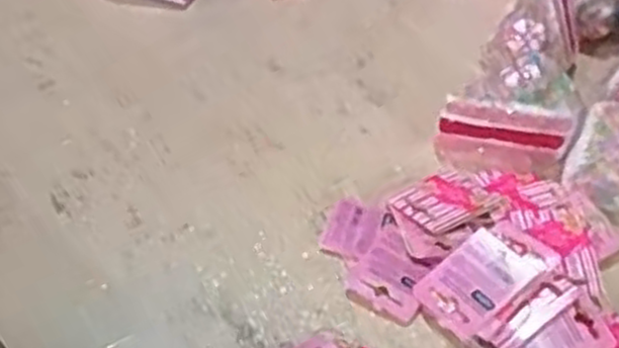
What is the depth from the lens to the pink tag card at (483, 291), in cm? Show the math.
Edges: (435, 323), (524, 245)
Actual size across the line of sight ≈ 7.1 cm
Size in pixels = √((524 - 435)² + (323 - 245)²) = 118 px
Focal length ≈ 780 px
Distance = focal length × actual size / size in pixels = 780 × 7.1 / 118 = 46.9 cm
